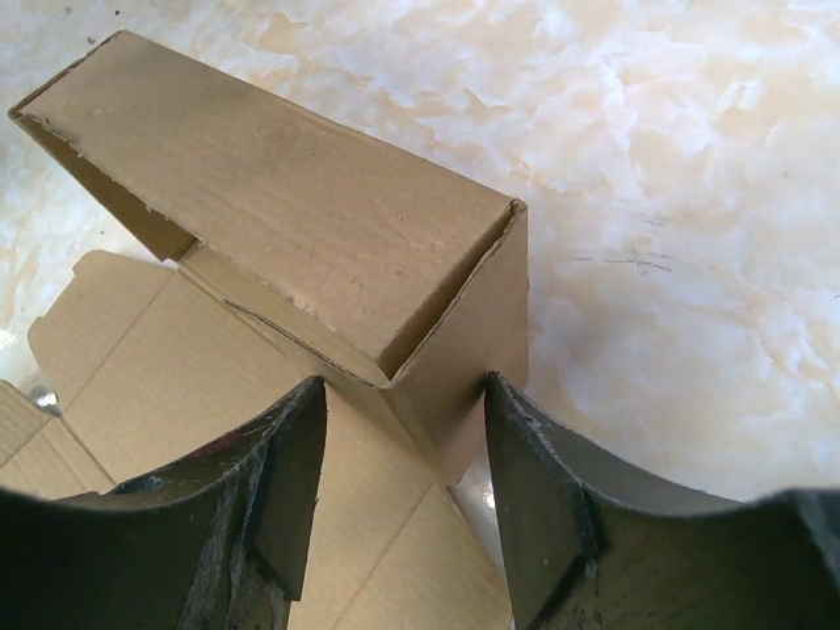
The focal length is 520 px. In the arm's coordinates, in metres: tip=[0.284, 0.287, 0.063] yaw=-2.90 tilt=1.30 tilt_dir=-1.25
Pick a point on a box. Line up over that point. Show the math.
Box: at (365, 256)
Where the gripper would land: (407, 389)
Gap right in the image ≈ 0.004 m
Gap up in the image ≈ 0.017 m
Image right, in the arm's axes = (cos(yaw), sin(yaw)) = (cos(-2.90), sin(-2.90)) = (-0.971, -0.239)
Image up, in the arm's axes = (-sin(yaw), cos(yaw)) = (0.239, -0.971)
Move = gap right * image right + gap up * image up = 0.004 * (-0.971, -0.239) + 0.017 * (0.239, -0.971) = (0.000, -0.017) m
Goal = tip + move = (0.284, 0.287) + (0.000, -0.017) = (0.284, 0.270) m
Length of the move = sqrt(0.000^2 + (-0.017)^2) = 0.017 m
Lined up before the move (within 0.02 m)? 0.017 < 0.02, so yes
